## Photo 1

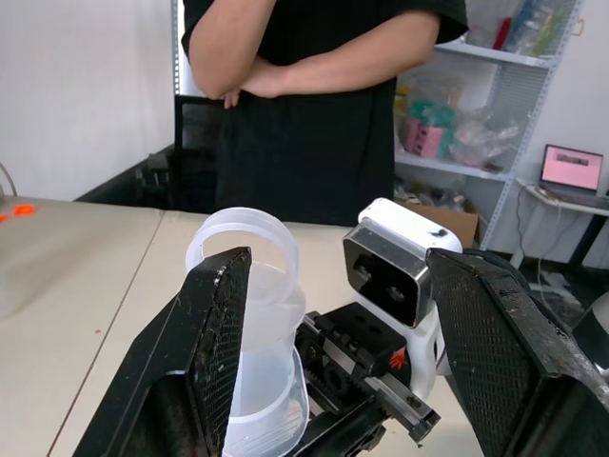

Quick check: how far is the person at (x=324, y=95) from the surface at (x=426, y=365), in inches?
approx. 22.4 inches
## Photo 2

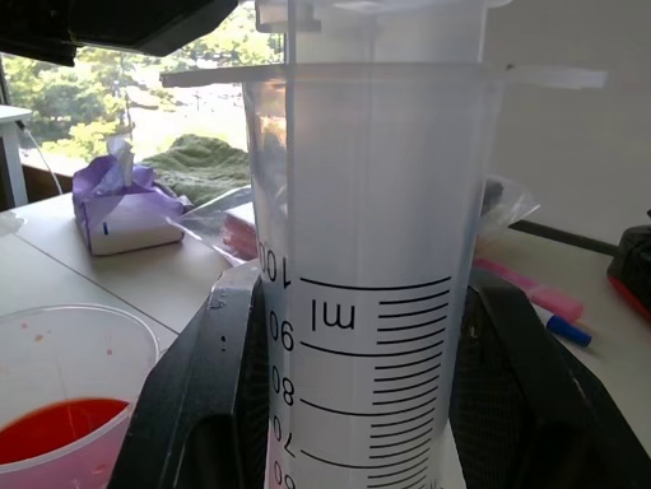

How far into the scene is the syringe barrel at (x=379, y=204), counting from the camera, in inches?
approx. 2.7 inches
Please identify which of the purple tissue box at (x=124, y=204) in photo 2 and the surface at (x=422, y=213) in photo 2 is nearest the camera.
the surface at (x=422, y=213) in photo 2
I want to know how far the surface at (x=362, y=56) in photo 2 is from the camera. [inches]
approx. 2.7 inches
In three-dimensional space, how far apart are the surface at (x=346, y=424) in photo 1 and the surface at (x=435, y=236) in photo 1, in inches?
approx. 3.5 inches
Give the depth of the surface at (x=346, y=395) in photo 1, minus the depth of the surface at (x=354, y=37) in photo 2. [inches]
4.6 inches
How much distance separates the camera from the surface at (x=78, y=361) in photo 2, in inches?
approx. 8.9 inches
